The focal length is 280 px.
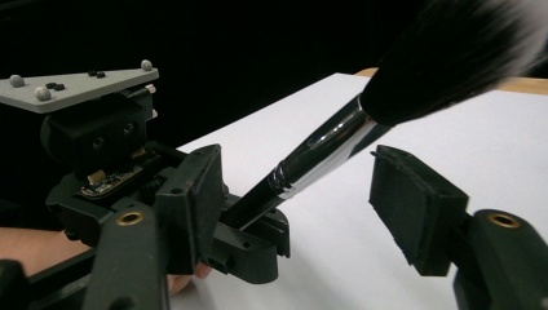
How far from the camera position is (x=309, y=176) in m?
0.094

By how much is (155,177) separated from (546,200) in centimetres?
28.1

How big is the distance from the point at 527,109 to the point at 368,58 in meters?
1.199

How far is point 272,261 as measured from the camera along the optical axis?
12.1 cm

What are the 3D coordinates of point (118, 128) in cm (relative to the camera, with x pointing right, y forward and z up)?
(-8.0, 14.5, 1.4)

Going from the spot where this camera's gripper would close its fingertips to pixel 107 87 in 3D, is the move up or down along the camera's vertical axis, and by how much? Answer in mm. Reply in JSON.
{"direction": "up", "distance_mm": 38}

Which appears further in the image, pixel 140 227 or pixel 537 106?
pixel 537 106

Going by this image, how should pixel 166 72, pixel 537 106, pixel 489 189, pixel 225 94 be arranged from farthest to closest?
pixel 225 94 > pixel 166 72 > pixel 537 106 > pixel 489 189

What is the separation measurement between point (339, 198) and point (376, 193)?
183mm

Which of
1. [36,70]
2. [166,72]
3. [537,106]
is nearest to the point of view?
[537,106]

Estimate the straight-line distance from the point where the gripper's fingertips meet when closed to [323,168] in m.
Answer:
0.022

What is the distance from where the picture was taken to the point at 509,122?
30.8 cm

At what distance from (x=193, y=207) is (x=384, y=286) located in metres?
0.171

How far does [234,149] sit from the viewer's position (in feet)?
1.437

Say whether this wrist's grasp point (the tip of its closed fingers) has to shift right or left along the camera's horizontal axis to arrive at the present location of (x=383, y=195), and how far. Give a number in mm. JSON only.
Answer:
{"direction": "right", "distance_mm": 28}

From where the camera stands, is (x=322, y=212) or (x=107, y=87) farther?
(x=322, y=212)

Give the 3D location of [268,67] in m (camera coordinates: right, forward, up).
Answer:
(-0.024, 1.260, 0.390)

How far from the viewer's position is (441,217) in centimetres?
7.1

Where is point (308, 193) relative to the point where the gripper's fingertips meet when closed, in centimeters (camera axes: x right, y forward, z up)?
(2.8, 18.7, -3.4)

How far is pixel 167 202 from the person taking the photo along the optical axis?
0.224 ft

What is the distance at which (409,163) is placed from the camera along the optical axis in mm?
86

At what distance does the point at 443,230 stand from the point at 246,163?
0.330 metres

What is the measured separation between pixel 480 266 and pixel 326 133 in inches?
1.96

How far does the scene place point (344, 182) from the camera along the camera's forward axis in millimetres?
297

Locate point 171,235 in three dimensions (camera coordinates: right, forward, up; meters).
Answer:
(-0.026, 0.070, -0.020)

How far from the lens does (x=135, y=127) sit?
0.153m

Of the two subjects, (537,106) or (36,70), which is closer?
(537,106)
